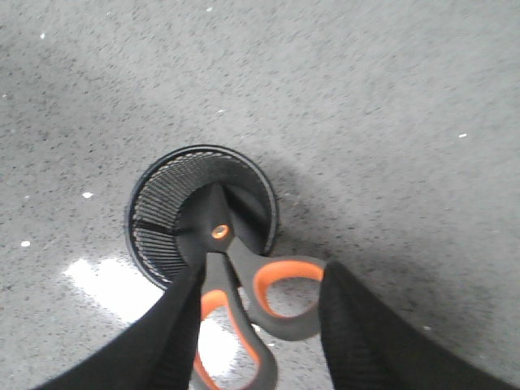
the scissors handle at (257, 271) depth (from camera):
8 in
